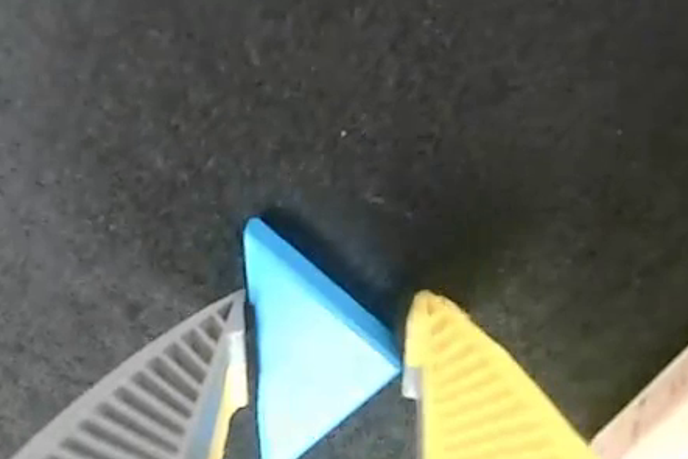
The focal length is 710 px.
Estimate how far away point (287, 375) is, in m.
0.112
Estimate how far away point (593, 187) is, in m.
0.098
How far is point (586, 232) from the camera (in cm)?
10.1
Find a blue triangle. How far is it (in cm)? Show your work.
Pixel: (307, 357)
Edge pixels: (259, 349), (389, 339)
Size in the image = sqrt((389 - 259)^2 + (349 - 339)^2) = 130 px
Real size: about 2.0 cm
Distance from the camera = focal length * real size / size in the image = 710 * 2.0 / 130 = 10.9 cm
